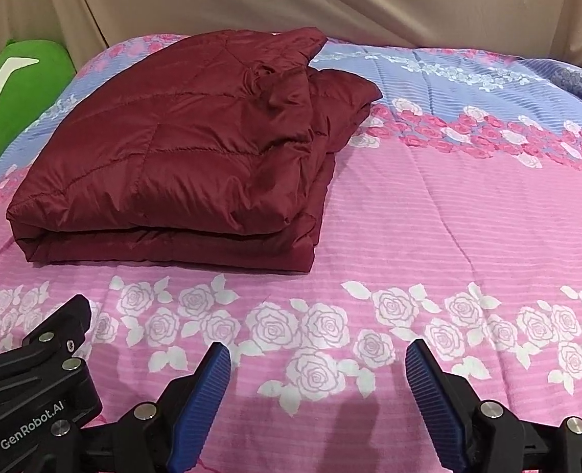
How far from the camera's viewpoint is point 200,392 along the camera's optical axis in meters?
0.085

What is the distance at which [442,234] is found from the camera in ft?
0.617

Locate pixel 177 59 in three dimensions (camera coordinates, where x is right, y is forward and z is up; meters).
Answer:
(-0.101, 0.232, 0.155)

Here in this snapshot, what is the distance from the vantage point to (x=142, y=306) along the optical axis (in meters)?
0.160

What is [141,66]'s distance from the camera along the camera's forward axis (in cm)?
23.8

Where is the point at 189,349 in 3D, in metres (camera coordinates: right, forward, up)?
(-0.050, 0.139, -0.053)

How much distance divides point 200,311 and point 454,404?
0.127m

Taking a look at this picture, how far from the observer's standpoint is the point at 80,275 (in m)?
0.181

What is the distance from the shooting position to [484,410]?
0.063 meters

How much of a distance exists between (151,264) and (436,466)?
0.607 ft

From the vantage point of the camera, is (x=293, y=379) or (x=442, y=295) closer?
(x=293, y=379)

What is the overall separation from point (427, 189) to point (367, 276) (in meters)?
0.109

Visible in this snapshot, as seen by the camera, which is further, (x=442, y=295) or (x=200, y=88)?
(x=200, y=88)

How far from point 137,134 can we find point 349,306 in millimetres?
155

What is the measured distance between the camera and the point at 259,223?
0.141 m

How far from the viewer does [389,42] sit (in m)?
0.515

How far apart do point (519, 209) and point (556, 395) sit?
0.160 meters

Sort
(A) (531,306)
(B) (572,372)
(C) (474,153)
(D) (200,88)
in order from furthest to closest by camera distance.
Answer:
1. (C) (474,153)
2. (D) (200,88)
3. (A) (531,306)
4. (B) (572,372)

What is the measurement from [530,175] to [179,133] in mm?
313

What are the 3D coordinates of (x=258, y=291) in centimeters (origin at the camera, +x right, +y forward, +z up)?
(-1.7, 16.3, -2.9)

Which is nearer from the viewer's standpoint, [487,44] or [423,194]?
[423,194]

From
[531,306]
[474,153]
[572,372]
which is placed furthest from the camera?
[474,153]

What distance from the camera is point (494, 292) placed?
148mm
